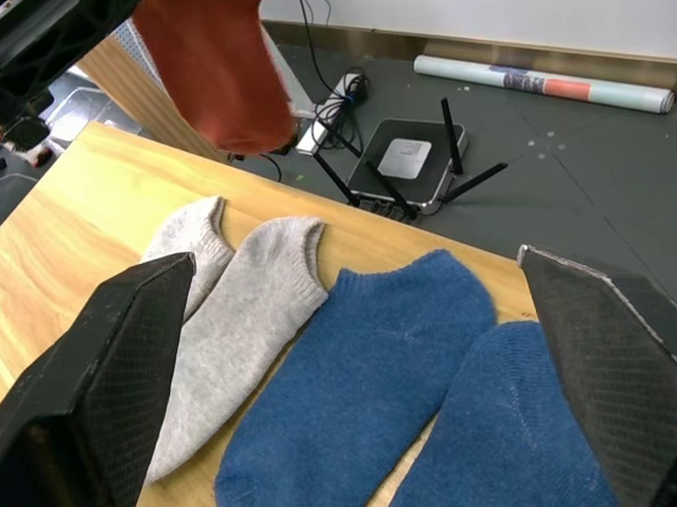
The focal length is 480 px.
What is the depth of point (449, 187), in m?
1.063
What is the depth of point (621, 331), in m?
0.069
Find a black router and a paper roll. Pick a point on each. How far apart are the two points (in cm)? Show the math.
Black router: pixel (408, 161), depth ≈ 110.8 cm
Paper roll: pixel (541, 83), depth ≈ 108.1 cm
Gap across the image ≈ 34.9 cm
Depth gap = 110.8 - 108.1 = 2.7 cm
Distance = √(gap across the image² + depth gap²) = √(34.9² + 2.7²) = 35.0 cm
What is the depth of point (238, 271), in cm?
34.1
